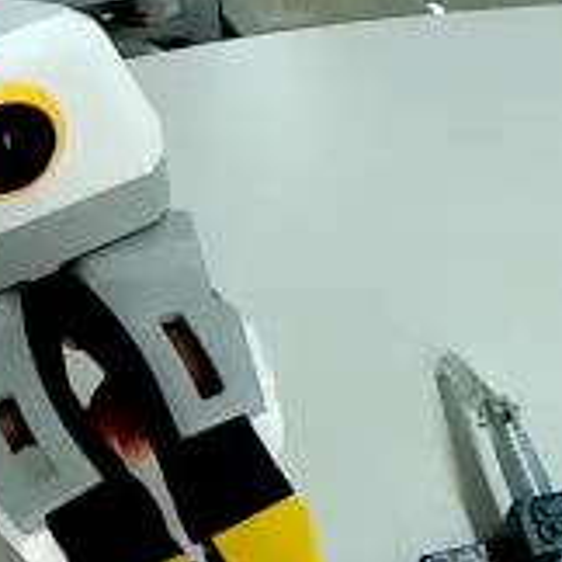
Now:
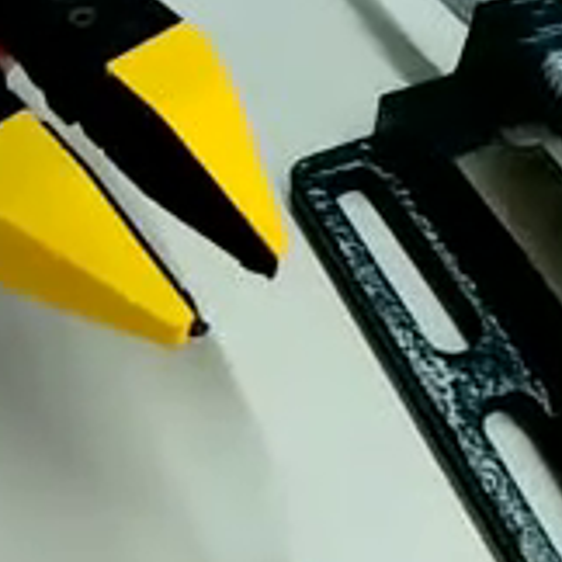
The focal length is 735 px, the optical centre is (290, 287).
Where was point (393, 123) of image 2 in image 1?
out of view
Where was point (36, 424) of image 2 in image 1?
out of view
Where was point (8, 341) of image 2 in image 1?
out of view
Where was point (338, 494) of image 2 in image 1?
out of view
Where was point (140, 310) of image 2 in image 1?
out of view
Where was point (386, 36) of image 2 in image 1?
[461, 455]
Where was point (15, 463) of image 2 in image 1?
out of view
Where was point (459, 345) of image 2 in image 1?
out of view
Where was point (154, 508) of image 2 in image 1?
out of view
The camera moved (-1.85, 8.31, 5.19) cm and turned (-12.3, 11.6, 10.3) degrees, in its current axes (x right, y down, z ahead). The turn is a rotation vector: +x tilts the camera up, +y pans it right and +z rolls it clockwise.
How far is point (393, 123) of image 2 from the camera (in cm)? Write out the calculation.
Match in image 1: out of view, so can't triangulate
Depth ≈ 18.6 cm
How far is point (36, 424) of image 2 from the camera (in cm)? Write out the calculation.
Match in image 1: out of view, so can't triangulate
Depth ≈ 16.1 cm
